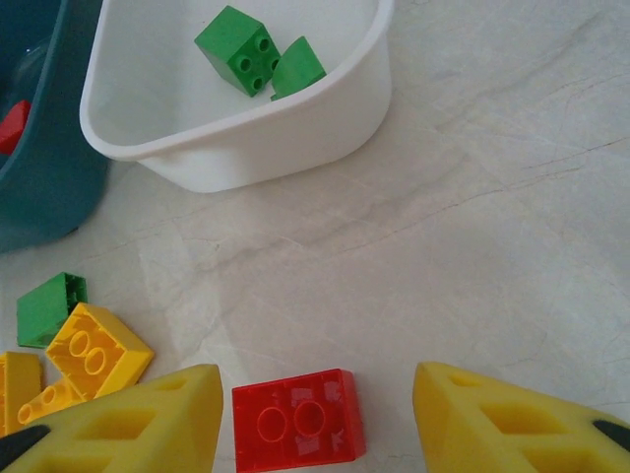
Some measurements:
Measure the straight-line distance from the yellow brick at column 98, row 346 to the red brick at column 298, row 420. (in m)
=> Roughly 0.117 metres in a straight line.
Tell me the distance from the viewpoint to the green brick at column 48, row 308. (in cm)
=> It's about 22.5 centimetres away.
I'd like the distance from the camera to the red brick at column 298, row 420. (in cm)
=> Looks like 14.7 centimetres.
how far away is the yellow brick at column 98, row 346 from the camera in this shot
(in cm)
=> It's about 19.8 centimetres away.
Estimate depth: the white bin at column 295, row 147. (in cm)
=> Roughly 18.2 centimetres from the viewpoint.
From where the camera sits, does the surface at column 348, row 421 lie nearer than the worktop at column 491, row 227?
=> yes
